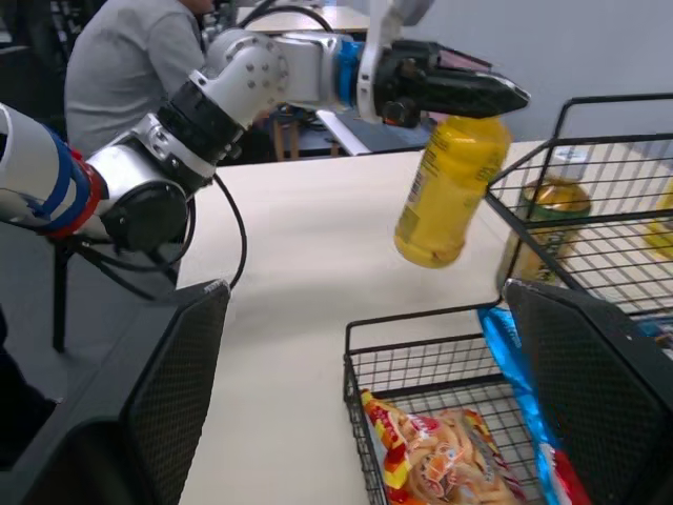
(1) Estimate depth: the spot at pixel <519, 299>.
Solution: 9.8 cm
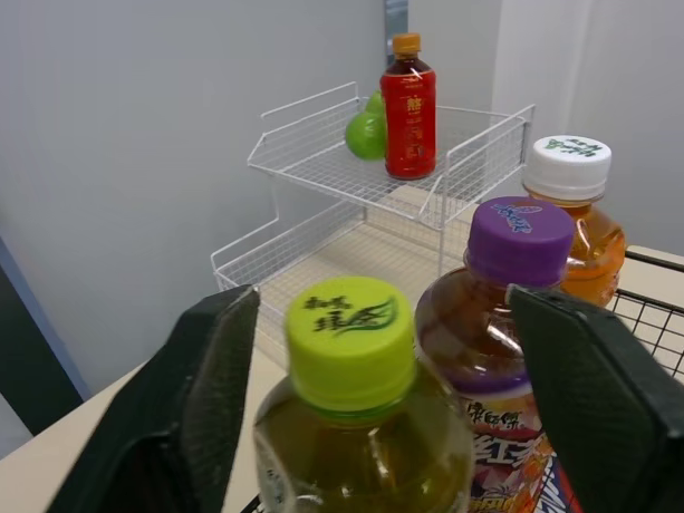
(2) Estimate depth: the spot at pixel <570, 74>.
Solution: 104.3 cm
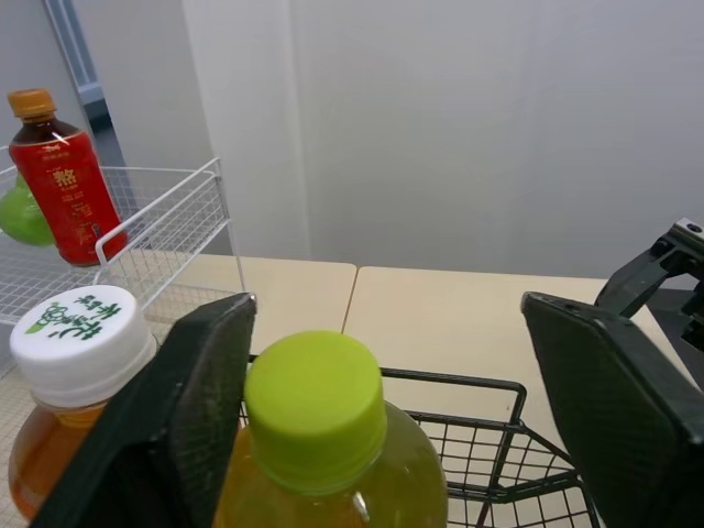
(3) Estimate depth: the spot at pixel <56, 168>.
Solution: 34.9 cm
